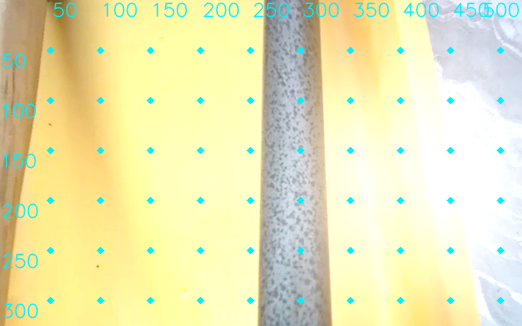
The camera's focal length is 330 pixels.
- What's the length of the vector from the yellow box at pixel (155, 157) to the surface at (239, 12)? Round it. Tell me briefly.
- Approximately 0.08 meters.
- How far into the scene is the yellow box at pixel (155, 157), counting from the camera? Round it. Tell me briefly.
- Roughly 0.18 meters.
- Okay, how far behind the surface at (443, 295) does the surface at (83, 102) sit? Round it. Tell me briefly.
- Around 0.13 meters, I think.
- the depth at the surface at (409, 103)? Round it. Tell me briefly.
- I'd say 0.09 meters.
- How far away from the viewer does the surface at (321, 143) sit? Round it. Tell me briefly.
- About 0.09 meters.
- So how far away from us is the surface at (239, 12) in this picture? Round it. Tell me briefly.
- Close to 0.18 meters.
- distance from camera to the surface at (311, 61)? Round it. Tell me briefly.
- That's 0.10 meters.
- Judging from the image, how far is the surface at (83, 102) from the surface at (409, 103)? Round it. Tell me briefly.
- Looks like 0.18 meters.
